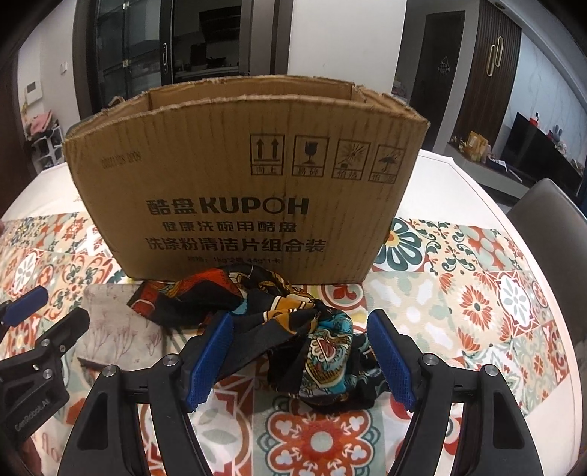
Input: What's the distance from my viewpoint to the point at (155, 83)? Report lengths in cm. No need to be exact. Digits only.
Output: 124
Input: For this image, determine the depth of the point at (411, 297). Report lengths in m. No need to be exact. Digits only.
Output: 0.19
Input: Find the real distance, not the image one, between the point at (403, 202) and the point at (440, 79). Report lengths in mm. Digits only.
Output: 2882
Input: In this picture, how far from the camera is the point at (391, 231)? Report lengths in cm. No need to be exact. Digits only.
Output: 26
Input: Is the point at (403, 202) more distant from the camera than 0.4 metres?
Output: Nope.
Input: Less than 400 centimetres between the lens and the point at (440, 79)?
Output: Yep.
